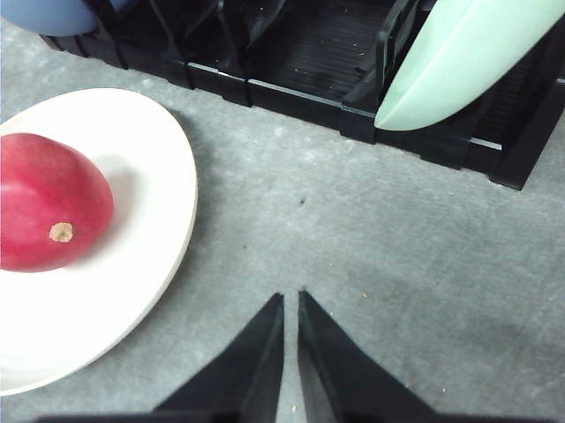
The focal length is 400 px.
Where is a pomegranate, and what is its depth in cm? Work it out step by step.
Pixel: (56, 200)
Opposite edges: (56, 142), (56, 267)
Size in the image = 267 - 142 = 125 px
True size ~ 6.9 cm
Distance = focal length * true size / size in the image = 400 * 6.9 / 125 = 22.1 cm
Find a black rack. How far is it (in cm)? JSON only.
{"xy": [319, 62], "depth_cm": 27.5}
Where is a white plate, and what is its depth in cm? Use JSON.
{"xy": [64, 316], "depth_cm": 23.7}
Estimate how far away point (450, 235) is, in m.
0.21
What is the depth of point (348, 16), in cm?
28.8
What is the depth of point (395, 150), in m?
0.24
